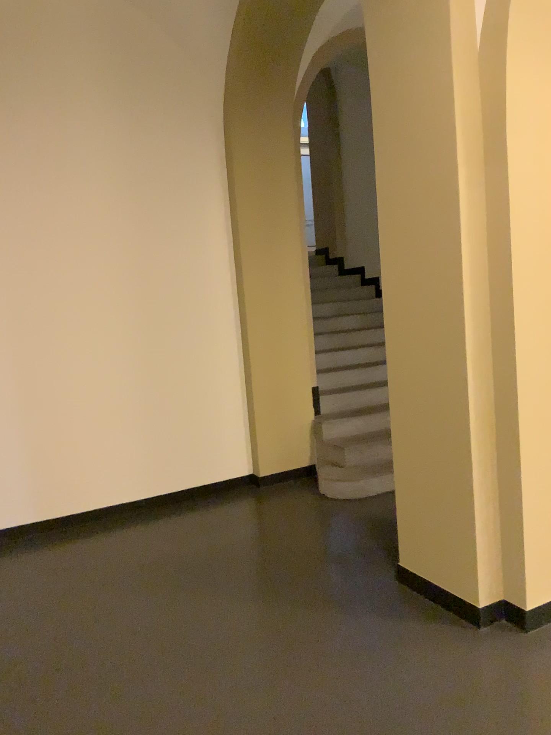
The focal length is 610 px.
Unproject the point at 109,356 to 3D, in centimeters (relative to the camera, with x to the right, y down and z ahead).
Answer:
(-120, -2, 443)

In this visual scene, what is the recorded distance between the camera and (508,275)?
2475 mm

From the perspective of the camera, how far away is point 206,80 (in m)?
4.62

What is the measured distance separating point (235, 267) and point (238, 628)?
283cm

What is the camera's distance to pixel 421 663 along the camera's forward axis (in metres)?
2.40

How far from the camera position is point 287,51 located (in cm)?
458

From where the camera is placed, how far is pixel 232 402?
4.89 m

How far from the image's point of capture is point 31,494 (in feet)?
13.8

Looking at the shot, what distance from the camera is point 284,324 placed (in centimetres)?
496

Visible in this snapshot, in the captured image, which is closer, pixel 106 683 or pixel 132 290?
pixel 106 683

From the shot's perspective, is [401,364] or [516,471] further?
[401,364]

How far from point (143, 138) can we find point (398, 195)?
2.43m

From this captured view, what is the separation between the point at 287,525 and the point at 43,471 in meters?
1.73

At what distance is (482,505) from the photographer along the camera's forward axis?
2.58 metres

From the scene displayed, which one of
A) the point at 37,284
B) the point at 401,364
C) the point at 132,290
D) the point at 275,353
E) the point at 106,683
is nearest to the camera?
the point at 106,683

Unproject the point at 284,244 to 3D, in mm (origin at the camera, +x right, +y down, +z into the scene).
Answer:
(79, -926, 4910)

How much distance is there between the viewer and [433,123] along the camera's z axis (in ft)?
8.32

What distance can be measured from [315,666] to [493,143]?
7.25 feet

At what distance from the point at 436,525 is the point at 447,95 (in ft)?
6.14

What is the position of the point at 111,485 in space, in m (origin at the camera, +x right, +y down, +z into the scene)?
(-1.19, 0.92, 4.47)

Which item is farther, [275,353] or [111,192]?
[275,353]

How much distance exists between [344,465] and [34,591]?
230 cm

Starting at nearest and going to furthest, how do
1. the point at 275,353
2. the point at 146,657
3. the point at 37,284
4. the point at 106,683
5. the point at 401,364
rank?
the point at 106,683
the point at 146,657
the point at 401,364
the point at 37,284
the point at 275,353
